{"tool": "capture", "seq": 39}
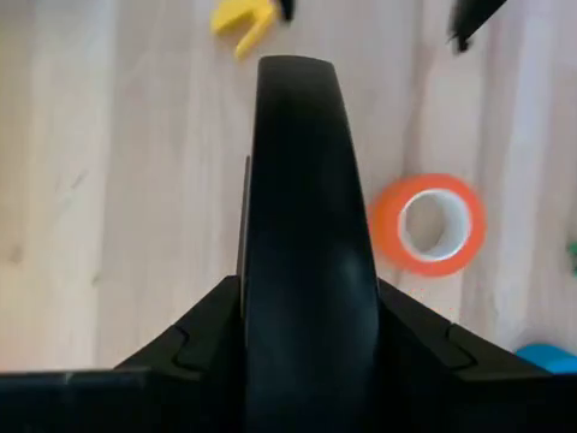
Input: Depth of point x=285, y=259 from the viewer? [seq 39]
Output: Point x=285, y=259 sits 0.082 m from the camera.
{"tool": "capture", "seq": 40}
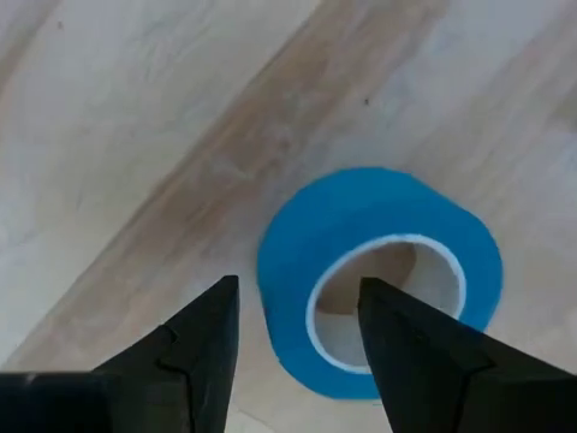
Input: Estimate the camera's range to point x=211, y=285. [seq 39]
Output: The photo places point x=211, y=285 at a depth of 0.244 m.
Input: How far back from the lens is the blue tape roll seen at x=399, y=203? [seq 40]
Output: Looking through the camera, the blue tape roll seen at x=399, y=203 is about 0.098 m away.
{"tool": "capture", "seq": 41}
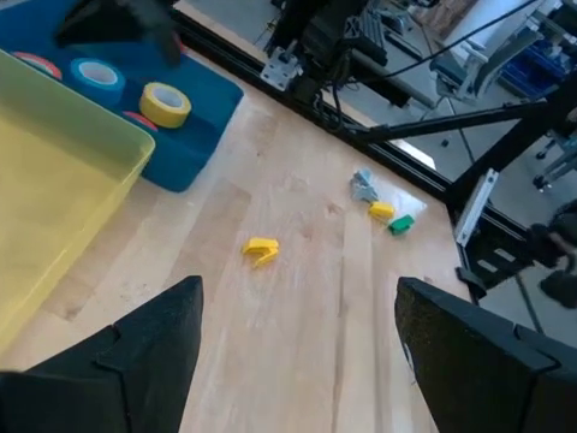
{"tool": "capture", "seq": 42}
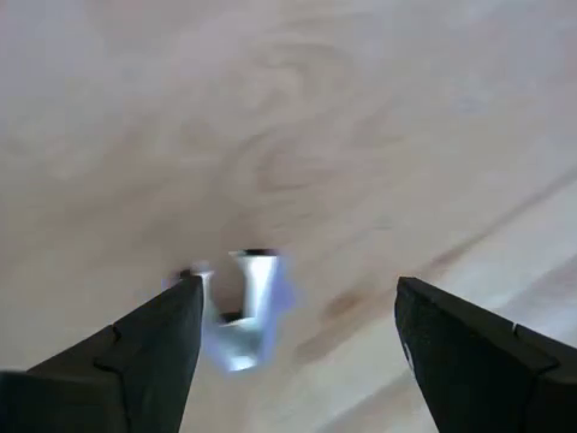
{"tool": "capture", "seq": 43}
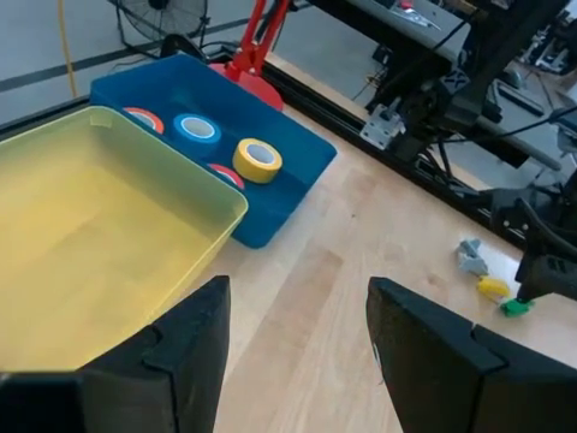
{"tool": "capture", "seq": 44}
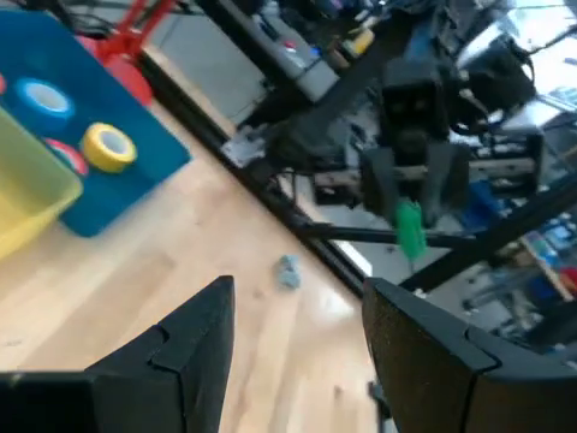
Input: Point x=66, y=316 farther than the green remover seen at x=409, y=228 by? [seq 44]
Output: The additional distance from the camera to point x=66, y=316, beyond the green remover seen at x=409, y=228, is 0.055 m.
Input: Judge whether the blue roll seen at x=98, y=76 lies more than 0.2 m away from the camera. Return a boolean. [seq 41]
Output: True
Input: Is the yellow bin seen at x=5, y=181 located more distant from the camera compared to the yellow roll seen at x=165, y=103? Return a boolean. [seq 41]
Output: False
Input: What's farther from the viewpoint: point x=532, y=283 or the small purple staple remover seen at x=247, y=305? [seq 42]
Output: Of point x=532, y=283 and the small purple staple remover seen at x=247, y=305, the camera is farther from point x=532, y=283.
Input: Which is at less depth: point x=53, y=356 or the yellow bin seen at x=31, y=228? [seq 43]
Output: From the camera's viewpoint, the closer of point x=53, y=356 and the yellow bin seen at x=31, y=228 is point x=53, y=356.
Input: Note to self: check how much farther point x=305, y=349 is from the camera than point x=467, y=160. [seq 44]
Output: Point x=305, y=349 is farther from the camera than point x=467, y=160 by 0.243 m.
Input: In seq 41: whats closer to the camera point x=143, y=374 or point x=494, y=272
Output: Measured from the camera, the closer of point x=143, y=374 and point x=494, y=272 is point x=143, y=374.
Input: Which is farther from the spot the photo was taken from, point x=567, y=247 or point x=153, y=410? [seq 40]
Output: For point x=567, y=247 versus point x=153, y=410, the deeper object is point x=567, y=247.
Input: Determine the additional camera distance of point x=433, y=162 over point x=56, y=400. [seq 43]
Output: The camera's distance to point x=433, y=162 is greater than its distance to point x=56, y=400 by 0.672 m.
